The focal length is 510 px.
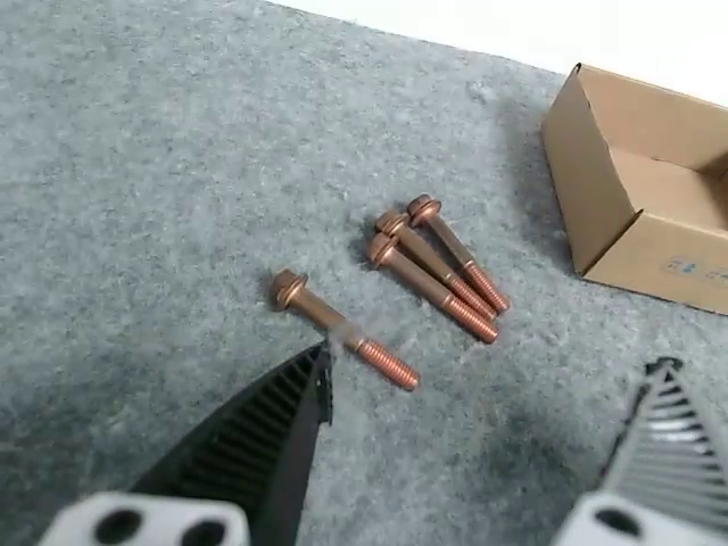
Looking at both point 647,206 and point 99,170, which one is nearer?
point 99,170

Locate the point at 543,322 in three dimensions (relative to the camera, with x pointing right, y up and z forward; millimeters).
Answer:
(91, -25, 261)

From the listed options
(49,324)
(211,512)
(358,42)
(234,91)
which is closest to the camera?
(211,512)

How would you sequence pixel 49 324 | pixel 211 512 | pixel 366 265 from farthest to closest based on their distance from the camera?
pixel 366 265
pixel 49 324
pixel 211 512

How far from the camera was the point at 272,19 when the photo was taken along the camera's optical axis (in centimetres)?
39.7

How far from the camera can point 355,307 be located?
0.238 m

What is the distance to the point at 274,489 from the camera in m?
0.085

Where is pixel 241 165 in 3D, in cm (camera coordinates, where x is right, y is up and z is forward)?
(-6.8, 5.9, 28.3)

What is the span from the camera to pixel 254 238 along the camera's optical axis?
0.251 metres

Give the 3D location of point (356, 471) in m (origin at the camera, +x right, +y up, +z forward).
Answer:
(-0.003, -0.074, 0.191)

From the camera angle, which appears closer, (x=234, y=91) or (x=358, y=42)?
(x=234, y=91)

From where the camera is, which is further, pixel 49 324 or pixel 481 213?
pixel 481 213

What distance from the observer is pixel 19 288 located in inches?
8.07

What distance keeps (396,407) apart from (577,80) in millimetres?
261

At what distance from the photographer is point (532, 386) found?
23.4 centimetres

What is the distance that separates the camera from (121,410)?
0.184 m

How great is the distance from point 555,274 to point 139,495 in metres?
0.255

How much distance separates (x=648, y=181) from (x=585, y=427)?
0.227 m

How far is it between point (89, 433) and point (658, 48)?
510 millimetres

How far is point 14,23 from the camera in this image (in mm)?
319

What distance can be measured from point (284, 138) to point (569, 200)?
17.8cm

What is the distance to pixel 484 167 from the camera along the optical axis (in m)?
0.338
